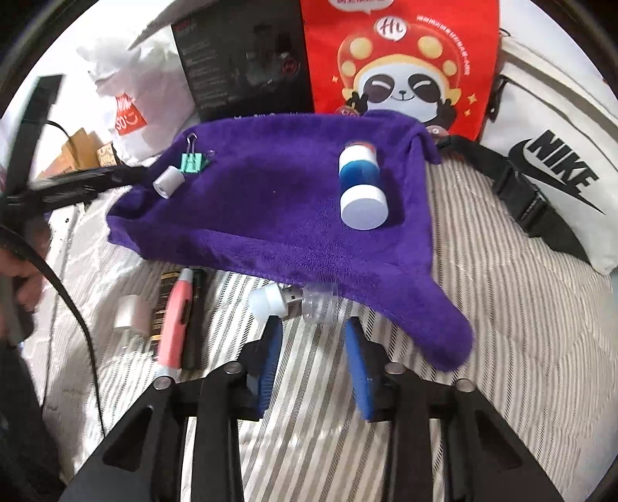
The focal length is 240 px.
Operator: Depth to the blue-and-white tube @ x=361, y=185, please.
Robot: Approx. 16.4cm.
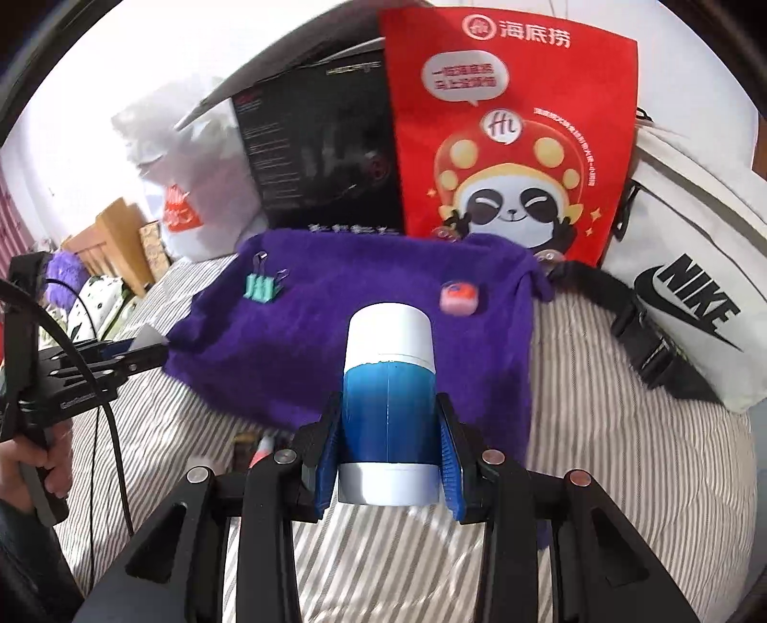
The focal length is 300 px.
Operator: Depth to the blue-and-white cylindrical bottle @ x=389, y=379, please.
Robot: Approx. 9.7cm.
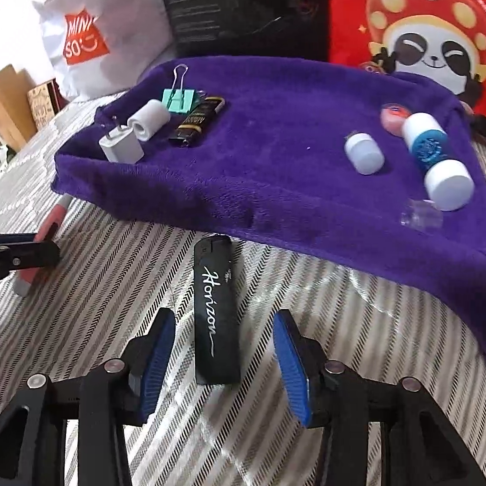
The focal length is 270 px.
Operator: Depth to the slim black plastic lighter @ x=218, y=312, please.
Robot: Approx. 12.6cm.
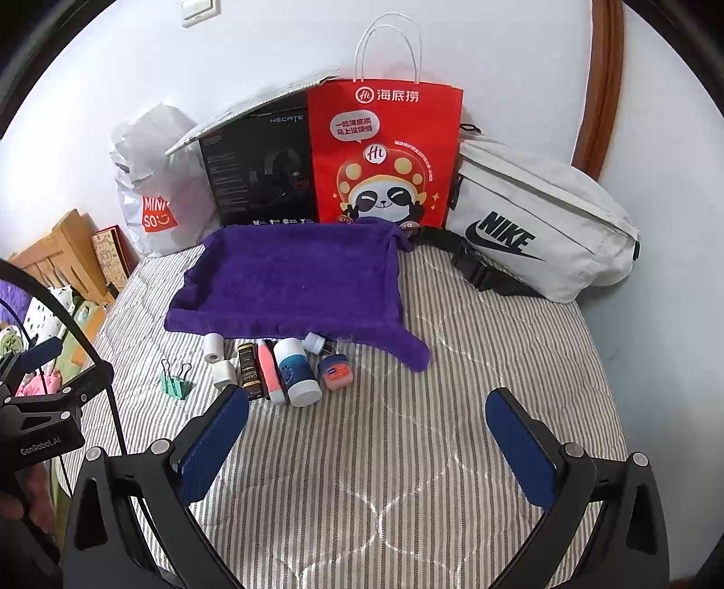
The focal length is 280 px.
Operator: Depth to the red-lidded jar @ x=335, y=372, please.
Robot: Approx. 30.7cm.
